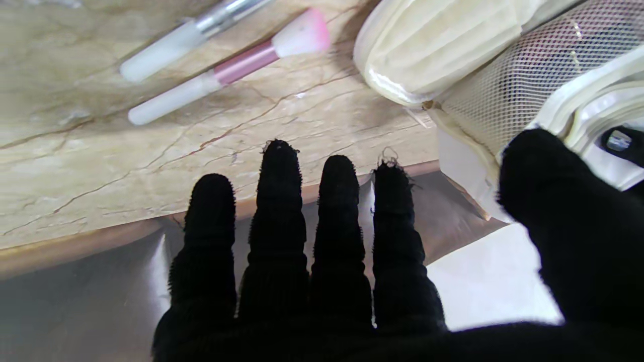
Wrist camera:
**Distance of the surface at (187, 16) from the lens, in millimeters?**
133 mm

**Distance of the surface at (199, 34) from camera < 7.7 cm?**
nope

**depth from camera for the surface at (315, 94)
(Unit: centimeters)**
23.3 cm

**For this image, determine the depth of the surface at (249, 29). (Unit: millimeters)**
150 mm

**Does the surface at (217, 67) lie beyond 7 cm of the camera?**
yep

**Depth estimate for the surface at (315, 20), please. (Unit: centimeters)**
15.1 cm

